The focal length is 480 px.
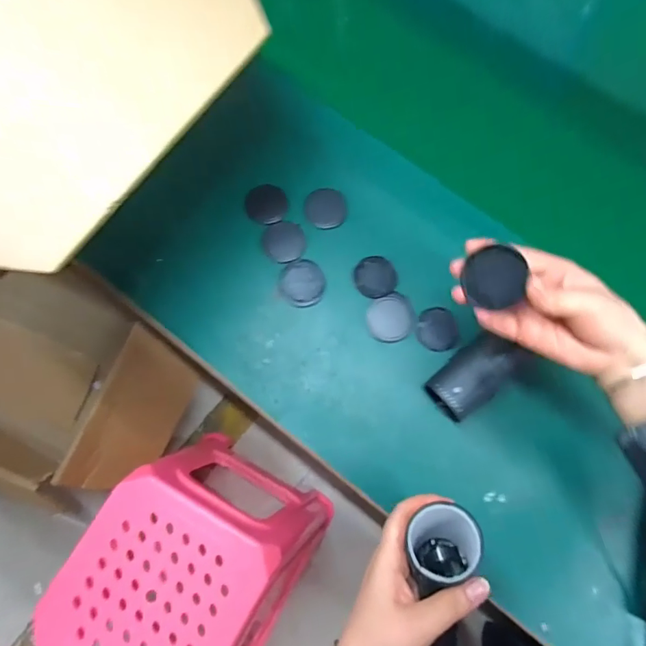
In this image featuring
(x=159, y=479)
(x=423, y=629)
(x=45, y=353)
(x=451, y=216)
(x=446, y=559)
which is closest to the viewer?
(x=423, y=629)

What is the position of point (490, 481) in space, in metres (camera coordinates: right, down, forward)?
(0.181, 0.171, 0.496)

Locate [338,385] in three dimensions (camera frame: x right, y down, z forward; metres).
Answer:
(0.019, 0.069, 0.526)

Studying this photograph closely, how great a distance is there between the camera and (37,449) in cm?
111.6

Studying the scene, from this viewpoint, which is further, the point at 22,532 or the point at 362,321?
the point at 22,532

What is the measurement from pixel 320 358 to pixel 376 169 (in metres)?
0.251

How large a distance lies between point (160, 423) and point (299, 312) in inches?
22.98

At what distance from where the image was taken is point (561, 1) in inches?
33.84

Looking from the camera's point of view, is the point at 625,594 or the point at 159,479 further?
the point at 159,479

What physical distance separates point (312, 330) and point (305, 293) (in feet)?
0.150

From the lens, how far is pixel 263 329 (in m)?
0.556

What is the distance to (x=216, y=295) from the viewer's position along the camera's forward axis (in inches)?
22.71

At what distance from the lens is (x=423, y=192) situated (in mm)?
587

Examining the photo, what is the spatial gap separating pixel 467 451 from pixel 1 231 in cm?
46.3

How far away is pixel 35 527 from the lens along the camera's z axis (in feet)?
4.043

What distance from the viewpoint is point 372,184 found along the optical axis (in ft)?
1.935

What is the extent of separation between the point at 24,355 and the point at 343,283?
35.88 inches

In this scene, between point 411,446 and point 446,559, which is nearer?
point 446,559

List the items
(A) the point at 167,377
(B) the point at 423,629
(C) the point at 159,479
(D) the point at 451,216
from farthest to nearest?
(A) the point at 167,377
(C) the point at 159,479
(D) the point at 451,216
(B) the point at 423,629

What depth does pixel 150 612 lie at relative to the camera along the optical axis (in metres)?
0.739

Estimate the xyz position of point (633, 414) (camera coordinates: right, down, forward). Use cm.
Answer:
(22.9, 6.7, 33.2)

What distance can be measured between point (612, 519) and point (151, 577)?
0.658m

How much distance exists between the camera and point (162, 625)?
2.401 feet
